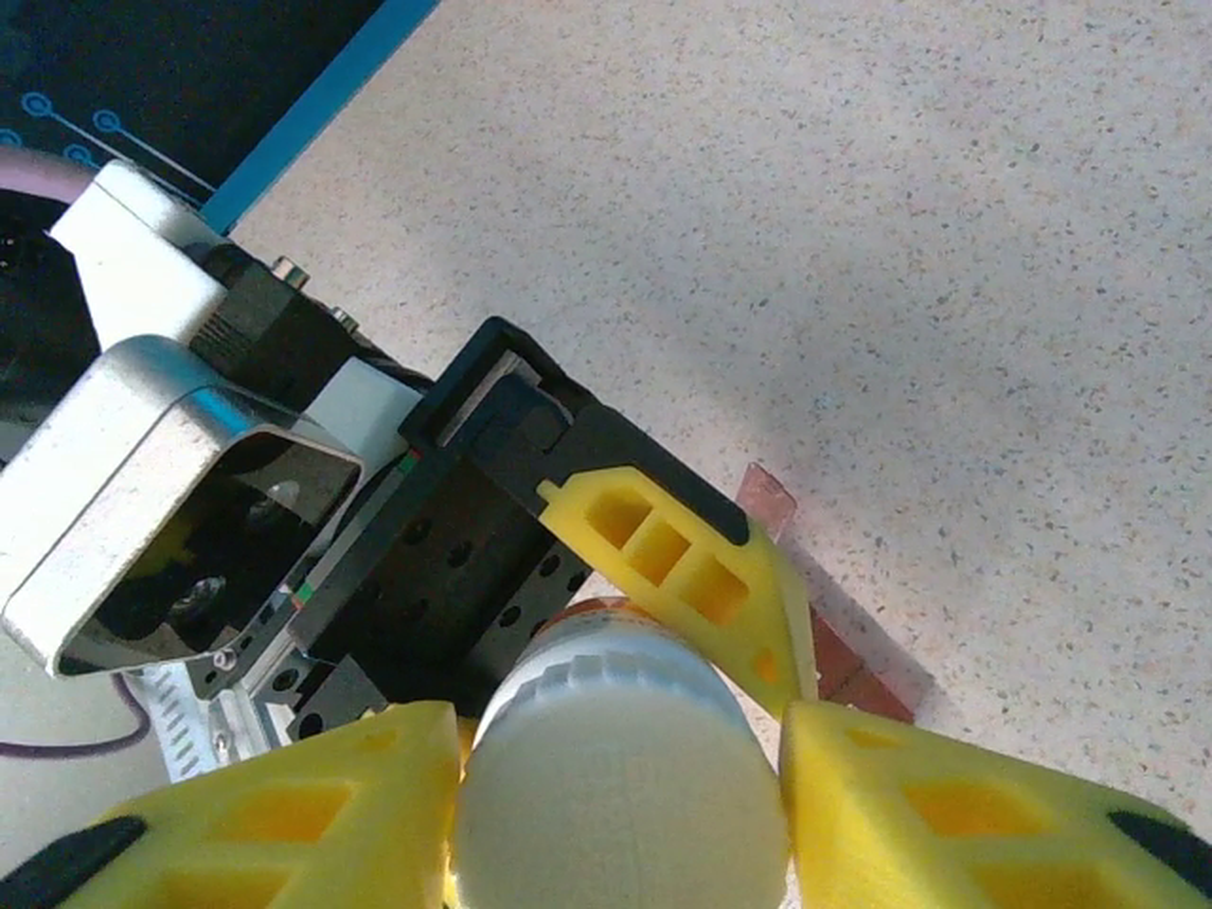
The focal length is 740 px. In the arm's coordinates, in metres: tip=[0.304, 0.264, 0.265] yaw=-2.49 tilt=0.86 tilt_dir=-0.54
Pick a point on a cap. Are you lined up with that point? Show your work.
Cap: pixel (625, 777)
Going straight down, the gripper lands at: (619, 737)
Error right in the image: about 0.003 m
Error up in the image: about -0.004 m
Image right, in the arm's axes = (cos(yaw), sin(yaw)) = (cos(-2.49), sin(-2.49)) = (-0.795, -0.606)
Image up, in the arm's axes = (-sin(yaw), cos(yaw)) = (0.606, -0.795)
Move = error right * image right + error up * image up = 0.003 * (-0.795, -0.606) + (-0.004) * (0.606, -0.795) = (-0.005, 0.001) m
Target = tip + move = (0.304, 0.264) + (-0.005, 0.001) = (0.299, 0.265) m
Length of the move = sqrt((-0.005)^2 + 0.001^2) = 0.005 m
Lined up (within 0.02 m)? 0.005 < 0.02, so yes
